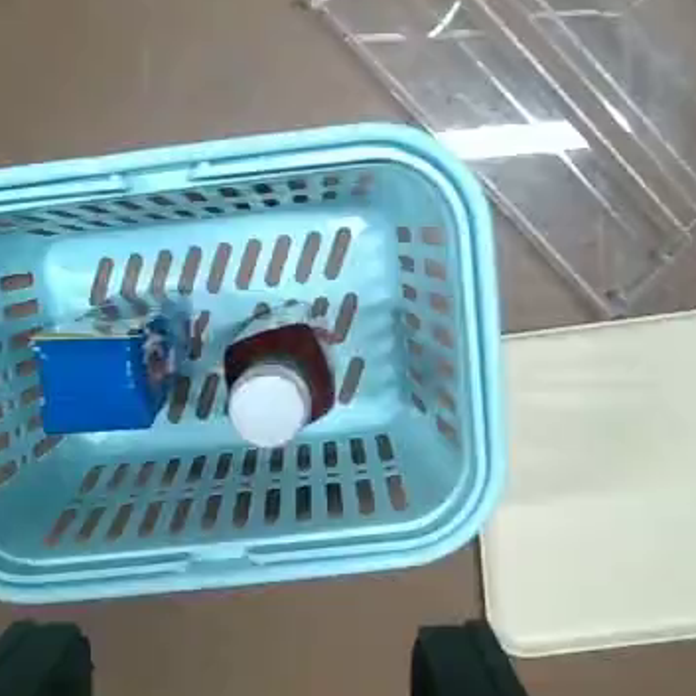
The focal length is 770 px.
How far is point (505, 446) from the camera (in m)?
0.401
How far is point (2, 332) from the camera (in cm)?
49.3
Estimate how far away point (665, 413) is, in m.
0.576
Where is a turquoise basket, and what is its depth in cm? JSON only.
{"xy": [359, 223], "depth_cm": 54.7}
